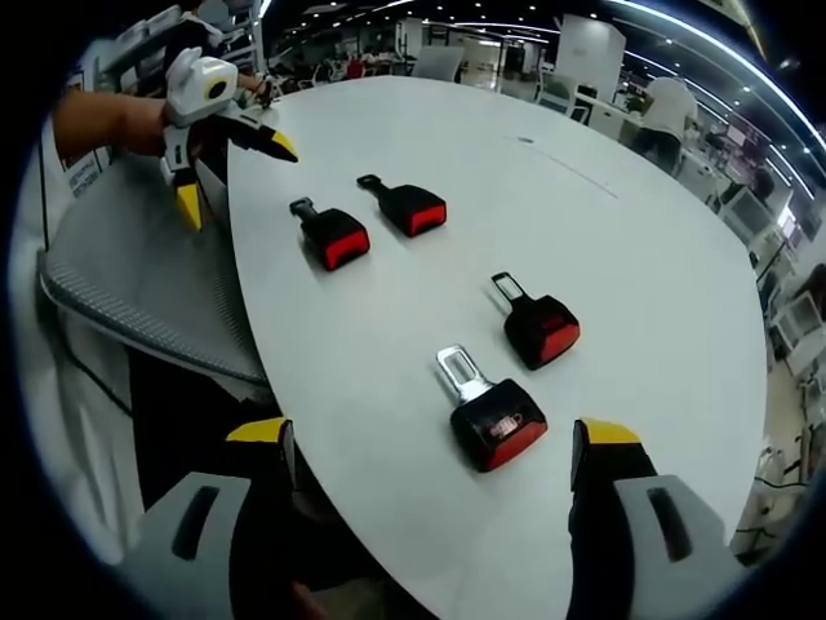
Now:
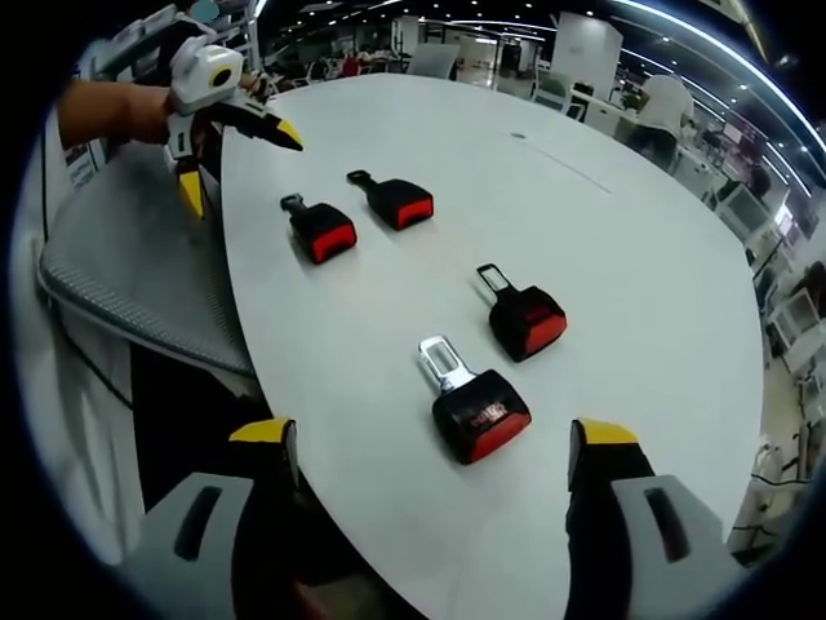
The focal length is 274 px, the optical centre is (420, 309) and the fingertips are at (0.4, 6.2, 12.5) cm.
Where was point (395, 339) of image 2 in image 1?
[410, 345]
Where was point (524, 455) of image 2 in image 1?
[539, 461]
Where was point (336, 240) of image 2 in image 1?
[349, 247]
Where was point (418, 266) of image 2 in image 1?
[432, 273]
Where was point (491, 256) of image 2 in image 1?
[503, 262]
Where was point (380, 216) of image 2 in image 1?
[392, 222]
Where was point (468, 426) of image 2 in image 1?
[487, 436]
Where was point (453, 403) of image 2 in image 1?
[472, 413]
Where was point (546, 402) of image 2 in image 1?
[560, 409]
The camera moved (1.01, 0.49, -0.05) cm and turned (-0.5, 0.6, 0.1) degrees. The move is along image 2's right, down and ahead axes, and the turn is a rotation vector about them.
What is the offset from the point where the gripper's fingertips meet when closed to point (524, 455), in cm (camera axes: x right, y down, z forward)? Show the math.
Match in image 1: (539, 461)
Lens distortion: too large to triangulate
Depth ≈ 16.0 cm
Right of the camera ≈ 7.2 cm
Down from the camera ≈ 10.0 cm
From the fingertips = (right, down, depth) − fingertips = (7.2, 10.0, 16.0) − (0.4, 6.2, 12.5) = (6.8, 3.8, 3.5) cm
Between the fingers? no
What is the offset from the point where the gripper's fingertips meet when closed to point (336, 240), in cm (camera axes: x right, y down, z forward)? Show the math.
Match in image 1: (349, 247)
Lens distortion: too large to triangulate
Depth ≈ 24.8 cm
Right of the camera ≈ -8.1 cm
Down from the camera ≈ -6.6 cm
From the fingertips = (right, down, depth) − fingertips = (-8.1, -6.6, 24.8) − (0.4, 6.2, 12.5) = (-8.5, -12.8, 12.3) cm
Between the fingers? no
